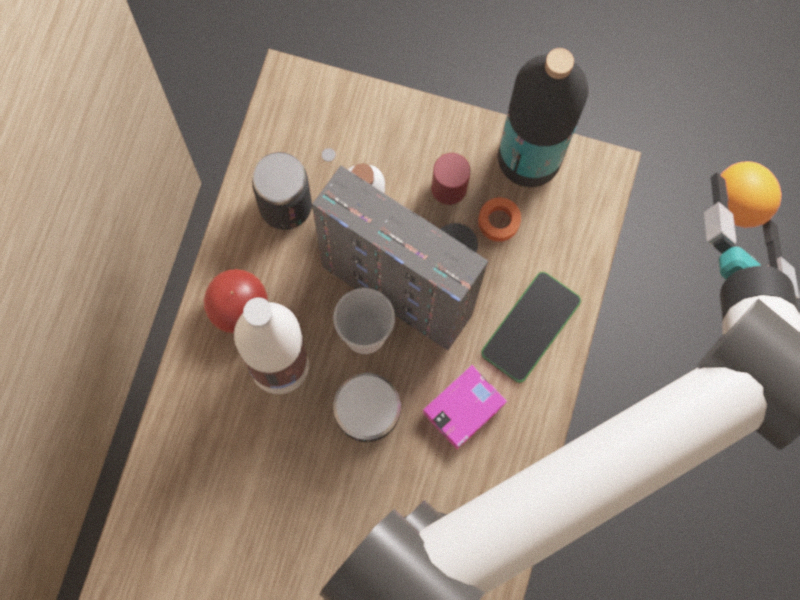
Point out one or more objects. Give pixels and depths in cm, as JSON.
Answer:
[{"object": "jar", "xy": [282, 191], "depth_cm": 162.6}]

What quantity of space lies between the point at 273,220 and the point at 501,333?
0.33 metres

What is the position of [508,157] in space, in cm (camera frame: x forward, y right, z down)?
(169.6, 14.1, -18.5)

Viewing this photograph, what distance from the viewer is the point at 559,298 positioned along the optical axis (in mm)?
1711

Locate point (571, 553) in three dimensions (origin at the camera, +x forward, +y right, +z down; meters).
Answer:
(2.400, 0.316, 0.467)

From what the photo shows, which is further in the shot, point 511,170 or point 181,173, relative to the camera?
point 181,173

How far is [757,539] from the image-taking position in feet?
7.91

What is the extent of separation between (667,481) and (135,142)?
1.16m

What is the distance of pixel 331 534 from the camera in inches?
64.65

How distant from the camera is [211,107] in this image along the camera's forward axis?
260.1 centimetres

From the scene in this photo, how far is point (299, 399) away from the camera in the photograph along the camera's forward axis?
1.68m

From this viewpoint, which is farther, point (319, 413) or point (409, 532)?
point (319, 413)

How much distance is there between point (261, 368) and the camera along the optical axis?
1518 millimetres

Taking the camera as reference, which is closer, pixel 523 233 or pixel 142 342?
pixel 523 233

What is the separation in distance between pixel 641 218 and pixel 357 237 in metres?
1.21

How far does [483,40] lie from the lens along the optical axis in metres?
2.64

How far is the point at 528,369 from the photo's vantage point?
168.8 cm

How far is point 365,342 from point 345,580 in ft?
2.03
